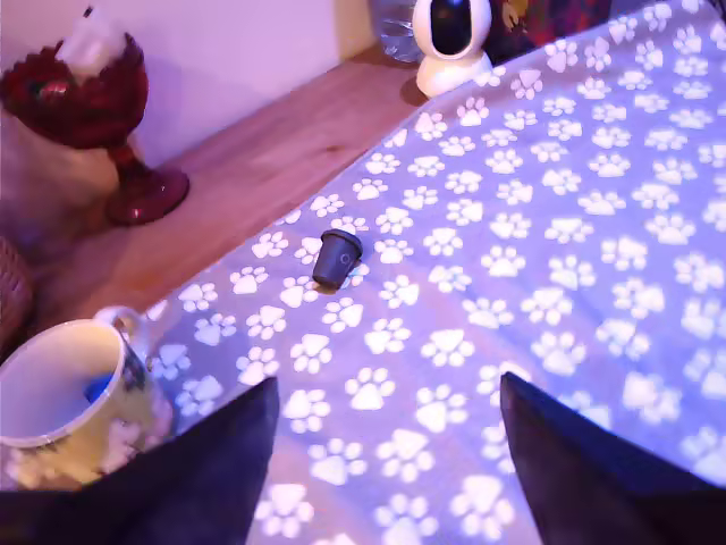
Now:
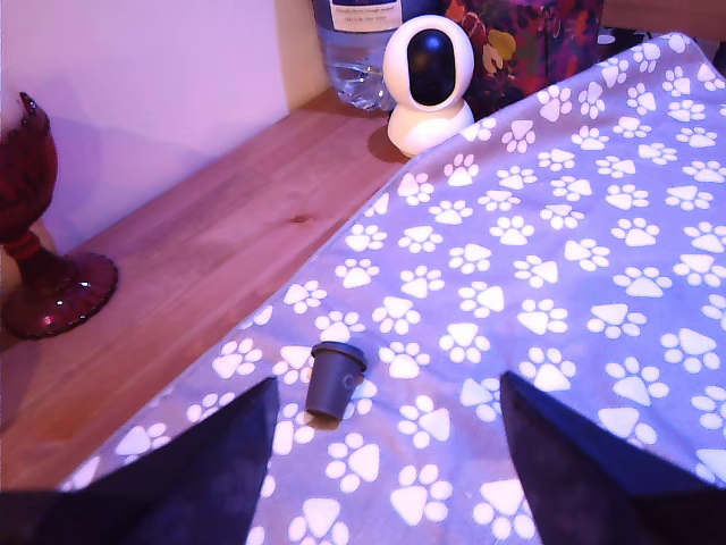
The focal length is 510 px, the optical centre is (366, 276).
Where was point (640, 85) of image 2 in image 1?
[649, 43]
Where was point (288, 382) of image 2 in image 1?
[305, 262]
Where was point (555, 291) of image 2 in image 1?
[526, 208]
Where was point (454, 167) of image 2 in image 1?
[466, 109]
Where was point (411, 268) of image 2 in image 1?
[413, 187]
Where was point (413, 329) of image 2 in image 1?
[405, 231]
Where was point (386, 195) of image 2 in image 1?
[404, 131]
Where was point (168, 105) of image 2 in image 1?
[236, 51]
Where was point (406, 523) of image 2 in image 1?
[372, 353]
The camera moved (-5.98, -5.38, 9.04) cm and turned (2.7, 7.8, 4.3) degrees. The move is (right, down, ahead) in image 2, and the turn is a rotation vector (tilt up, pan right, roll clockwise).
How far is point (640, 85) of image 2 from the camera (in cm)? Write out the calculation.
Match in image 1: (649, 43)
Lens distortion: small
With the camera's turn undone = (649, 43) rotated by (-2.7, -7.8, -4.3) degrees = (544, 68)
Shift in x = 544 - 640 = -96 px
Pixels from centre = 544 - 366 = 178 px
Depth = (focal length * move right - pixels from centre * move ahead) / shift = (510 * (-5.98) - 178 * 9.04) / (-96) = (-3049.8 - 1609.12) / (-96) = -4658.92 / (-96) = 48.5 cm
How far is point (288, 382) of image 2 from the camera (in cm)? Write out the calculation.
Match in image 1: (305, 262)
Lens distortion: small
With the camera's turn undone = (305, 262) rotated by (-2.7, -7.8, -4.3) degrees = (233, 293)
Shift in y = 293 - 382 = -89 px
Pixels from centre = 293 - 276 = 17 px
Depth = (focal length * move down - pixels from centre * move ahead) / shift = (510 * (-5.38) - 17 * 9.04) / (-89) = (-2743.8 - 153.68) / (-89) = -2897.48 / (-89) = 32.6 cm
